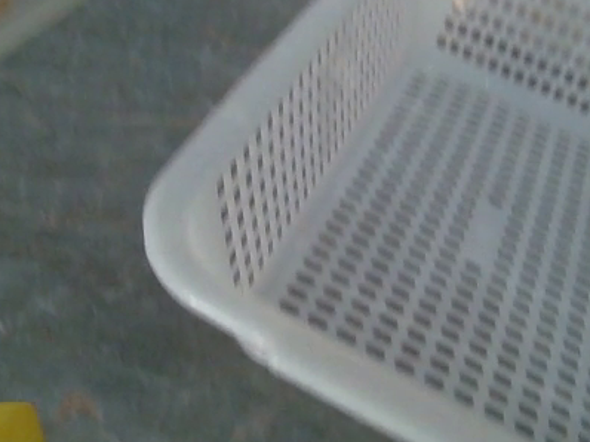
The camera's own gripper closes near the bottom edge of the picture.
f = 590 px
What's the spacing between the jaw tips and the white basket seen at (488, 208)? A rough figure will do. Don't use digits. two hundred eighty-seven millimetres
